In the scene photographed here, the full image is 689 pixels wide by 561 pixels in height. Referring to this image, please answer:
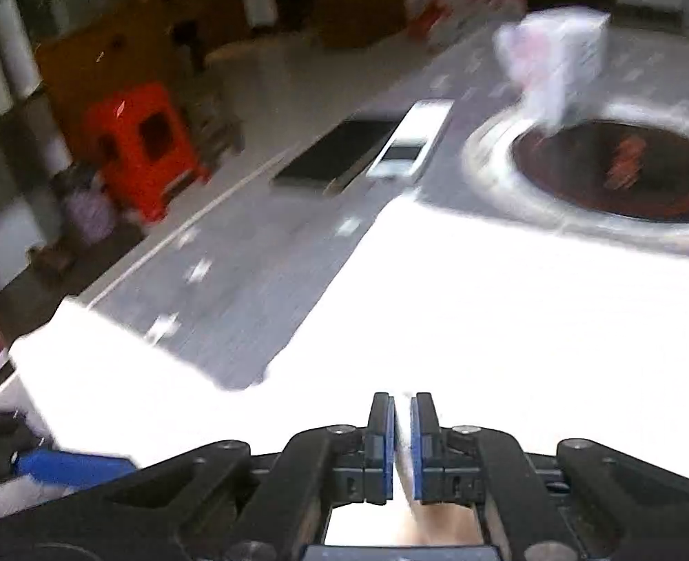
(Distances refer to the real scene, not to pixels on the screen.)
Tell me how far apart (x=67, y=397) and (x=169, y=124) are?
184.1 cm

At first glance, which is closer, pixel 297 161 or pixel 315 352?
pixel 315 352

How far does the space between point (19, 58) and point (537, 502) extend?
1.98 metres

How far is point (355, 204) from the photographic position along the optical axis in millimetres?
436

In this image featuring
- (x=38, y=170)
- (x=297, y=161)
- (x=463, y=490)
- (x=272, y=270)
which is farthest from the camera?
(x=38, y=170)

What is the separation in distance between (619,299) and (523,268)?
67 millimetres

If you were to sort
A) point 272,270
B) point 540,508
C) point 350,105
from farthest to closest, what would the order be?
point 350,105, point 272,270, point 540,508

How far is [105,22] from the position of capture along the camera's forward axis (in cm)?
181.9

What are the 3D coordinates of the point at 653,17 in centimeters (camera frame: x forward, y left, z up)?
(346.0, -264.1, 233.7)

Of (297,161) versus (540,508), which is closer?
(540,508)

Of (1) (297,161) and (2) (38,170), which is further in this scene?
(2) (38,170)

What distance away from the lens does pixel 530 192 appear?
408mm

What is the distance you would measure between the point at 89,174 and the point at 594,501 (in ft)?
6.50

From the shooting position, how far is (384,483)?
9.7 cm

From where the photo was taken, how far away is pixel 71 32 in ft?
5.64

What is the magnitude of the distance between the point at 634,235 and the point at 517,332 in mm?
144

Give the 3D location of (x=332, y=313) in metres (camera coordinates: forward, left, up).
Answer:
(0.316, 0.008, -0.020)

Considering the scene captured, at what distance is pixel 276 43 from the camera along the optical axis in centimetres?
434.2

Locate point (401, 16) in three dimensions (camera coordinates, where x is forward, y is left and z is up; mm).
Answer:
(3691, -410, 2105)

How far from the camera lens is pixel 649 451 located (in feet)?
0.66

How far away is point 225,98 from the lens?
2.21m

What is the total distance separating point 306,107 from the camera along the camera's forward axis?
8.831 feet

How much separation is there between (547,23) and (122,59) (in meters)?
2.03
